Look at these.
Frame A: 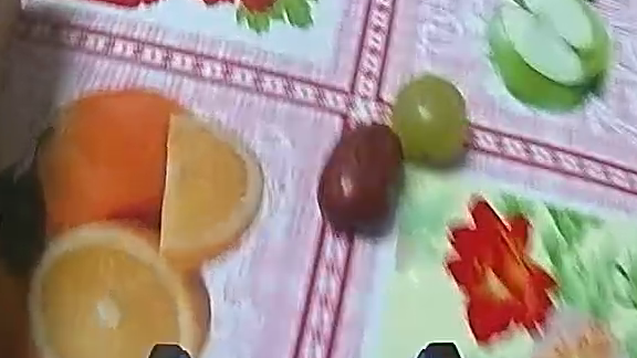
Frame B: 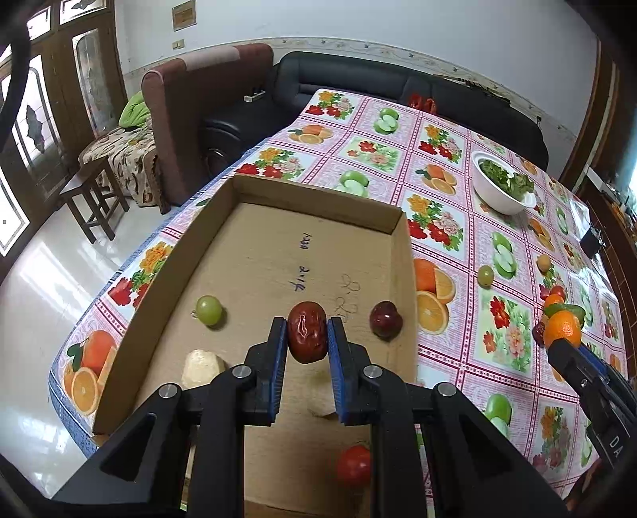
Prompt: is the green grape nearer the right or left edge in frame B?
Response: Left

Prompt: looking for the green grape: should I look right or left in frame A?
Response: Right

